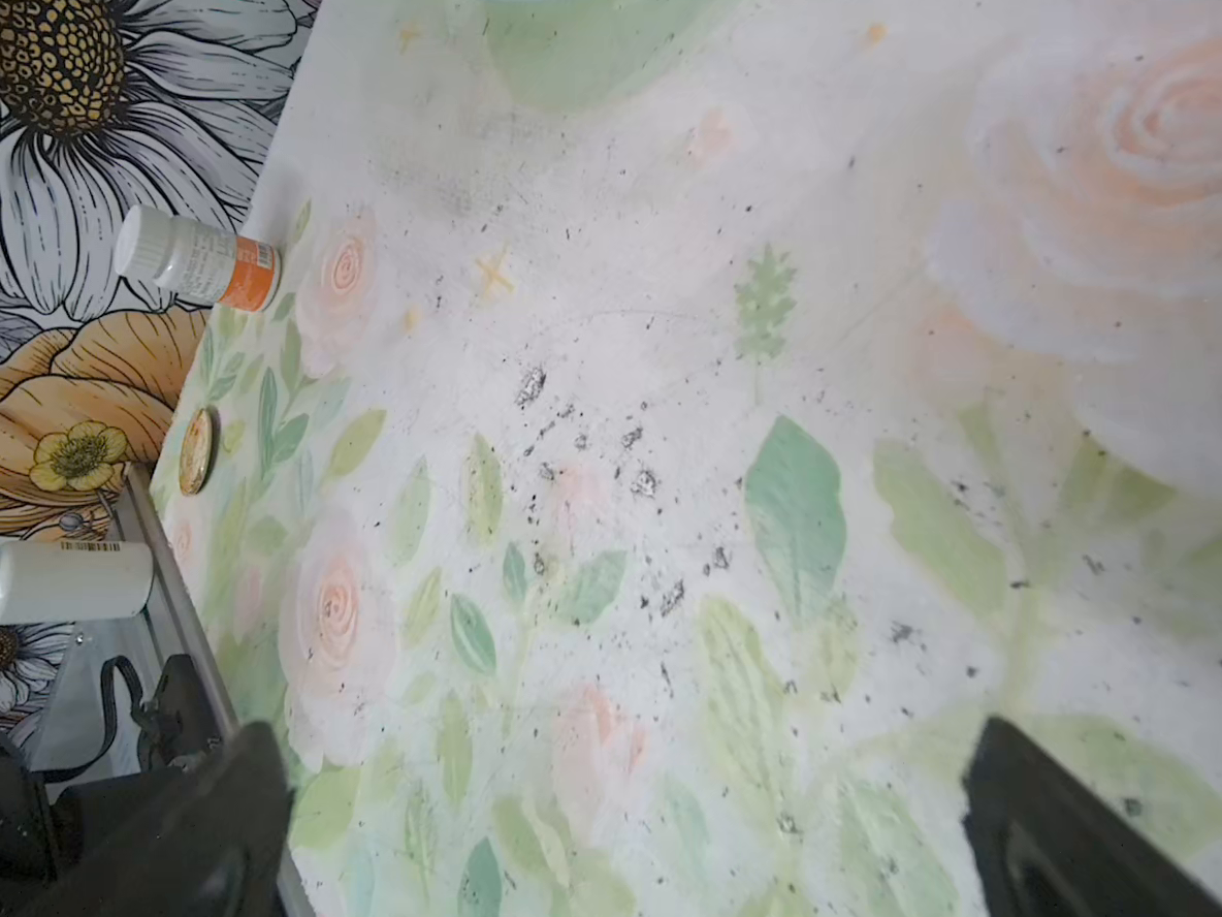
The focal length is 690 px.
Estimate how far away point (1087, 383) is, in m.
0.159
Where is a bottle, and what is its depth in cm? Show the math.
Location: (186, 256)
Endpoints: (185, 300), (208, 225)
Apparent size = √((208 - 185)² + (300 - 225)²) = 78 px
Actual size ≈ 4.6 cm
Distance = focal length × actual size / apparent size = 690 × 4.6 / 78 = 40.7 cm
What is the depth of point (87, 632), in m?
0.566
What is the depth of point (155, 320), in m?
0.557
